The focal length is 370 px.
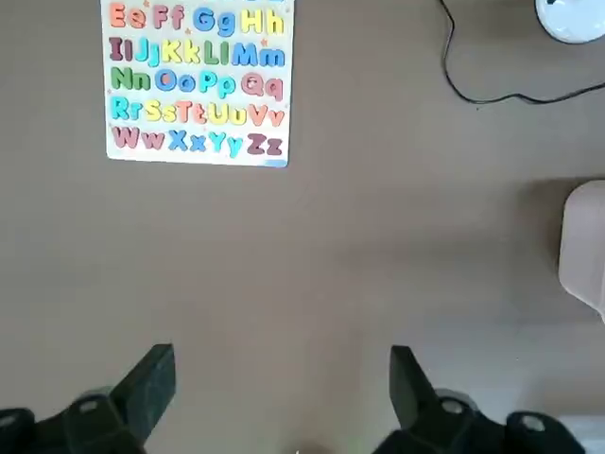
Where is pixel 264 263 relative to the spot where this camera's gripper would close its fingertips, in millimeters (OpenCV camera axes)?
(-61, 3, 482)

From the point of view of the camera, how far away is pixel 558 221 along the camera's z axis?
24.31 inches

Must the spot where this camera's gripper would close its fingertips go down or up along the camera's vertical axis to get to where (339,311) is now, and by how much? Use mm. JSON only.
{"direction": "down", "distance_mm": 91}

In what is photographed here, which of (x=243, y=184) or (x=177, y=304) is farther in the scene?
(x=177, y=304)

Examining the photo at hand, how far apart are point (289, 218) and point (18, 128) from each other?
1.550ft

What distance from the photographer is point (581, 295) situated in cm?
55.2

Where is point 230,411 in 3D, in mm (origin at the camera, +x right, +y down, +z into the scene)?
(-141, 343, 696)

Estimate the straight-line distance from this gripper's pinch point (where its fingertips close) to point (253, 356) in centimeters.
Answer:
55.2

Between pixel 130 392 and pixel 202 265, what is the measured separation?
549mm

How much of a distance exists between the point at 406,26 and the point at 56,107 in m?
0.58

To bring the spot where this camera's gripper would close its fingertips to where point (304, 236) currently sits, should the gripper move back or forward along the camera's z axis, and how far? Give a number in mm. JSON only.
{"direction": "forward", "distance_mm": 473}

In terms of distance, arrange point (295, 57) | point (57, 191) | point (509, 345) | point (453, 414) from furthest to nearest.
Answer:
1. point (509, 345)
2. point (57, 191)
3. point (295, 57)
4. point (453, 414)

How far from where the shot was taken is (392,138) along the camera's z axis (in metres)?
0.60

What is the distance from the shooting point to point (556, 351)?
2.170 ft

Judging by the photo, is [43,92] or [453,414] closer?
[453,414]

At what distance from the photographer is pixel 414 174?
0.61m

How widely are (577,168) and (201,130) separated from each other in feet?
2.04

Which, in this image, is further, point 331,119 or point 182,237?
point 182,237

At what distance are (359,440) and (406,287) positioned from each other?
1.048 feet

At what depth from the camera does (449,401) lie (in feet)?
0.32

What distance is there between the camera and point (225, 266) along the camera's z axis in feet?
2.10

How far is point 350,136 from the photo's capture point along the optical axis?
59.7 cm

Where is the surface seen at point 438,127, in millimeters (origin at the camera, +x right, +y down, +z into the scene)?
(217, -170, 592)

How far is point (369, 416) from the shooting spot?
2.272ft

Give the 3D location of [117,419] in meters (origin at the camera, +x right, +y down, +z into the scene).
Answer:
(-0.047, 0.047, 0.092)

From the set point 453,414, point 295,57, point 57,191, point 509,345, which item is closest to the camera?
point 453,414

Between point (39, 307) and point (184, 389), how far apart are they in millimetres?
303
